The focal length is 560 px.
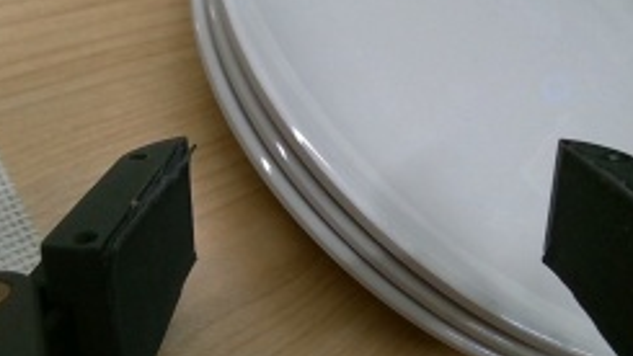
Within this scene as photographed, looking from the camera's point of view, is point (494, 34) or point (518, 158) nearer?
point (518, 158)

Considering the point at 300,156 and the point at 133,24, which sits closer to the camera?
the point at 300,156

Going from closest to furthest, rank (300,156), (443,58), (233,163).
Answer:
(300,156), (233,163), (443,58)

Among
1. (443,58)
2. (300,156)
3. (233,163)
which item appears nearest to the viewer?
(300,156)

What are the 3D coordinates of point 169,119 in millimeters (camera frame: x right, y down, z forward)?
(-36, -14, 137)

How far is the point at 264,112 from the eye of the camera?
119mm

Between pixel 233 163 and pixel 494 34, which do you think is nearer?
pixel 233 163

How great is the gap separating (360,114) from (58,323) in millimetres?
89

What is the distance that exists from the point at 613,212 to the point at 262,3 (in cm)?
9.2

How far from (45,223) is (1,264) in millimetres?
11

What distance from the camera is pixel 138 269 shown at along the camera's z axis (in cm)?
7.3

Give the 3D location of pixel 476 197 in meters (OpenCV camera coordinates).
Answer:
(0.038, 0.005, 0.134)

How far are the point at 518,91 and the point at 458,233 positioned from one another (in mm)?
72

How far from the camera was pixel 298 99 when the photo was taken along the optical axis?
112mm

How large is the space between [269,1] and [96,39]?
4.5 cm

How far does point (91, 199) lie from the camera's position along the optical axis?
7.4cm

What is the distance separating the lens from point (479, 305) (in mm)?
113

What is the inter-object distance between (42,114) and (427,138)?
92 mm

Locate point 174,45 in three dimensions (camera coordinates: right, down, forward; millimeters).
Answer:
(-38, -36, 149)

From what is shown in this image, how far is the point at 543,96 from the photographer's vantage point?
0.173 metres

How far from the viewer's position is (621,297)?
0.254 ft

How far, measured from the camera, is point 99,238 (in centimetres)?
6.6

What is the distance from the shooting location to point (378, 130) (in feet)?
0.451
